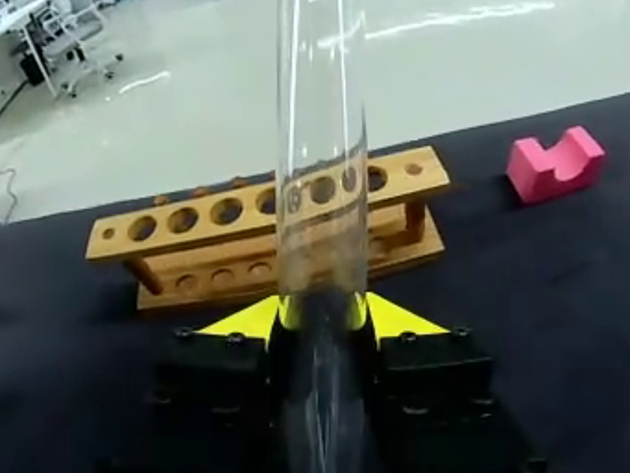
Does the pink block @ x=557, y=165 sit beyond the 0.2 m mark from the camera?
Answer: yep
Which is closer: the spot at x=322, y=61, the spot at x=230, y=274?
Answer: spot at x=322, y=61
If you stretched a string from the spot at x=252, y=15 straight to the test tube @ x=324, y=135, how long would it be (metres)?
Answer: 3.183
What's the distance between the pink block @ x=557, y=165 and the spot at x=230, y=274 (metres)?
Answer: 0.284
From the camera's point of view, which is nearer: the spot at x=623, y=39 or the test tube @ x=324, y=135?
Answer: test tube @ x=324, y=135
